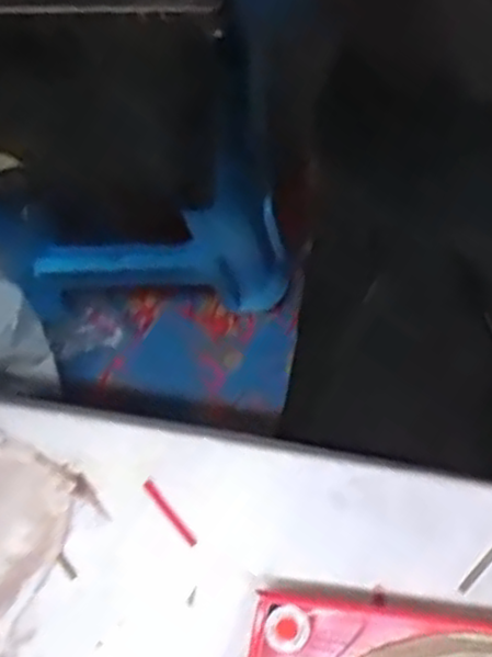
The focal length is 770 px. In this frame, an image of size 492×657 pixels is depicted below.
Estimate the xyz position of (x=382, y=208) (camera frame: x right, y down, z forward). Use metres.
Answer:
(0.082, -0.070, 0.458)

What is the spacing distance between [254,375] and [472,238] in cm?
68.6

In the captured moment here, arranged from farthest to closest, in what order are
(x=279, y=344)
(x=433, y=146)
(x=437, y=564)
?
(x=279, y=344)
(x=433, y=146)
(x=437, y=564)

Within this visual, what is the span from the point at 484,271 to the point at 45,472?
27.6cm

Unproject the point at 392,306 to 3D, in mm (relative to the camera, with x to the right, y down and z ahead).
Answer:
(90, -13, 465)

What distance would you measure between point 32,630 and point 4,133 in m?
0.327

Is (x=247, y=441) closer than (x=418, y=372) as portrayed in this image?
Yes

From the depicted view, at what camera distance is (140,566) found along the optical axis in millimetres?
383

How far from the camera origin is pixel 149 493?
1.284ft

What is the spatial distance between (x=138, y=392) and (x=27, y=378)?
0.515 feet

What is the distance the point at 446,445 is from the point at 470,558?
105mm

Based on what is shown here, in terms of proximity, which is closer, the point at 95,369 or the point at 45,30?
the point at 45,30

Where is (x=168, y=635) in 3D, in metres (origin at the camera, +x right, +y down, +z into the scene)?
(-0.038, 0.151, 0.374)

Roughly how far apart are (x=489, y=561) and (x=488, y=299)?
0.549ft

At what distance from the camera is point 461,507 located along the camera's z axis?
0.376 meters

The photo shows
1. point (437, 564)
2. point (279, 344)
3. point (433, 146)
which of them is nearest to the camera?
point (437, 564)

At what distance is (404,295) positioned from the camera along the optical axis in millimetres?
464

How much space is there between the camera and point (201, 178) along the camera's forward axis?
614 mm

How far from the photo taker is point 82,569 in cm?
38.5

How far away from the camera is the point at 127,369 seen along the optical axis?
1.163 m

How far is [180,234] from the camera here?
96.0cm

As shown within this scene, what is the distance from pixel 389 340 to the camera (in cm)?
46.6

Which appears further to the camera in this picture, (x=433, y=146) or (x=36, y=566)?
(x=433, y=146)
